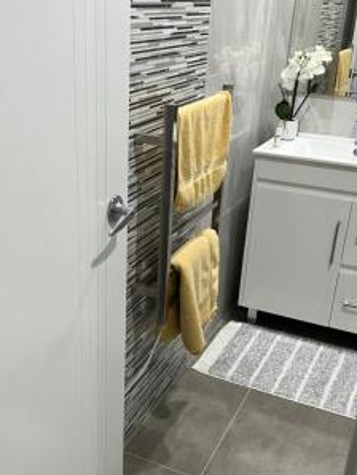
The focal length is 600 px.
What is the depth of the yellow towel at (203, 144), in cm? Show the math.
Edges: (205, 97), (202, 204)
Actual size ≈ 32.8 cm
Size in pixels = √((205 - 202)² + (204 - 97)²) = 107 px
Depth = focal length × actual size / size in pixels = 600 × 32.8 / 107 = 183.9 cm
